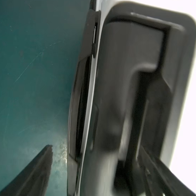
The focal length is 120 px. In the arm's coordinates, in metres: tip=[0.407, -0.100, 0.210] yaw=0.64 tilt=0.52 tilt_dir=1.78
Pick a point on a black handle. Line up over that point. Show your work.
Black handle: at (139, 56)
Spot straight below the gripper: (78, 110)
Offset right in the picture ≈ 0.028 m
Offset up in the picture ≈ 0.070 m
Picture right, in the arm's axes = (cos(yaw), sin(yaw)) = (cos(0.64), sin(0.64)) = (0.802, 0.597)
Picture up, in the arm's axes = (-sin(yaw), cos(yaw)) = (-0.597, 0.802)
Move = offset right * picture right + offset up * picture up = 0.028 * (0.802, 0.597) + 0.070 * (-0.597, 0.802) = (-0.019, 0.073) m
New position = tip + move = (0.407, -0.100) + (-0.019, 0.073) = (0.388, -0.027) m
Length of the move = sqrt((-0.019)^2 + 0.073^2) = 0.075 m
Lined up before moving (within 0.02 m)? 0.075 >= 0.02, so no
